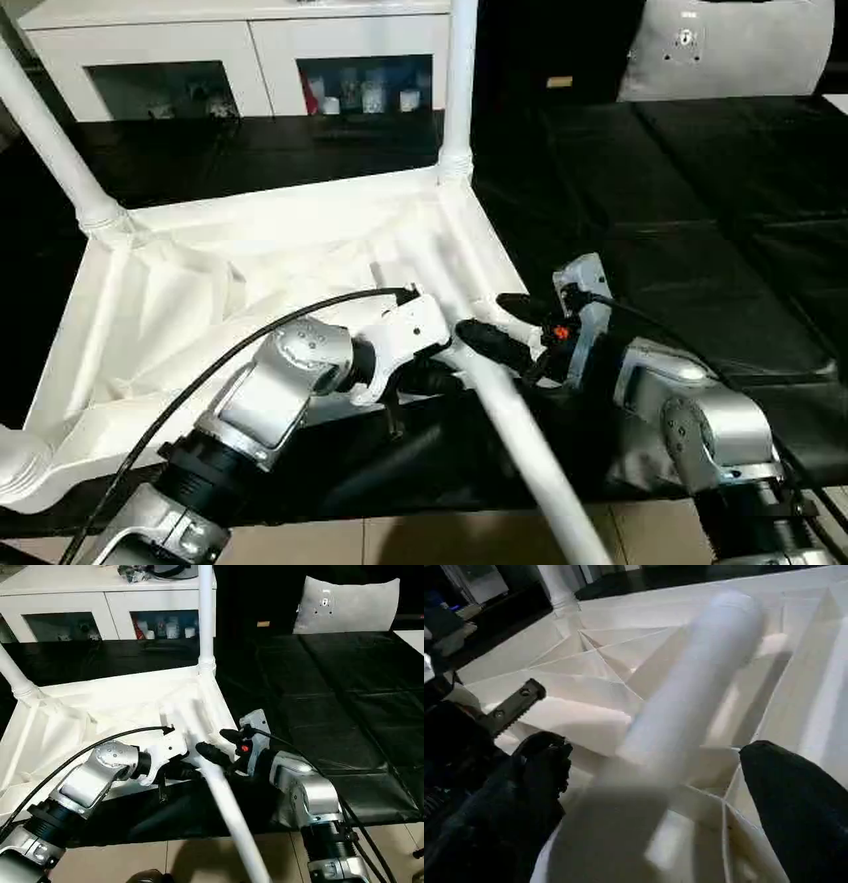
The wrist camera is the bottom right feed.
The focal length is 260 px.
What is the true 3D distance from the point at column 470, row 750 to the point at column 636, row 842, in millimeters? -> 116 millimeters
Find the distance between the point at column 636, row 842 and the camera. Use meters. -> 0.155 meters
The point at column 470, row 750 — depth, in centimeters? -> 16.0 centimeters
